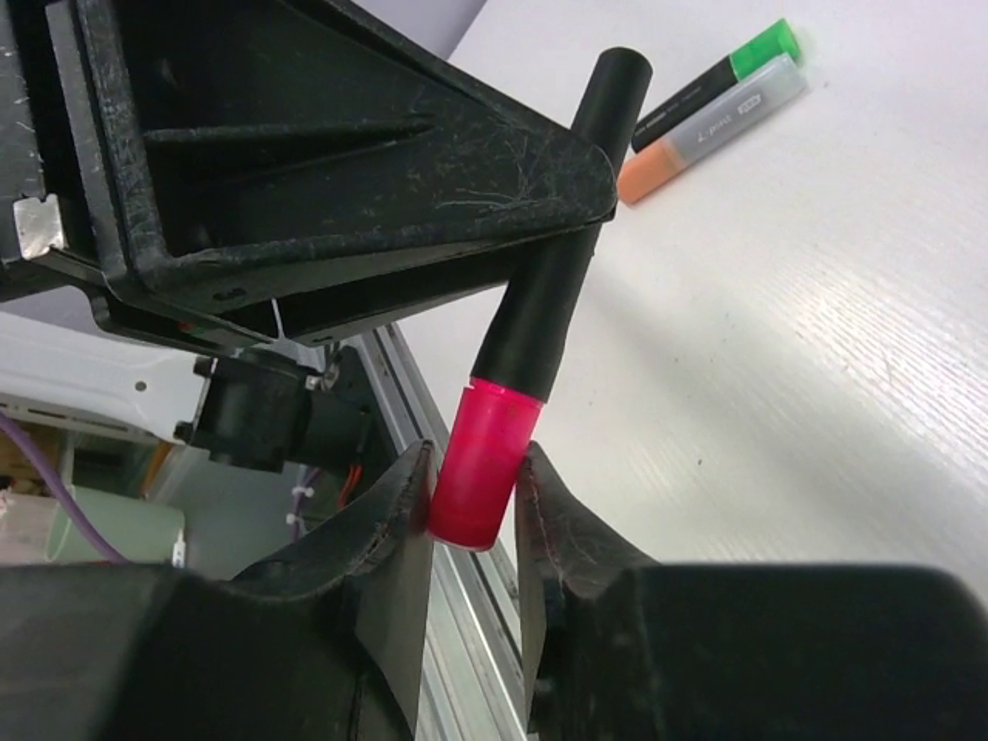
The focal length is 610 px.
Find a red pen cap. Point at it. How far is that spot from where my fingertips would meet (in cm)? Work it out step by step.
Where the fingertips would meet: pixel (475, 454), depth ≈ 14.9 cm
Red pen cap: pixel (496, 416), depth ≈ 11.6 cm
Ahead = object depth - fingertip depth = 11.6 - 14.9 = -3.3 cm
Right of the fingertips ≈ 0.5 cm
Down from the fingertips ≈ -1.1 cm
Straight-line distance = √(ahead² + right² + down²) = √((-3.3)² + 0.5² + (-1.1)²) = 3.5 cm
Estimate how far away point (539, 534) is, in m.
0.088
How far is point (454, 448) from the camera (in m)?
0.120
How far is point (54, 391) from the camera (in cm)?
37.1
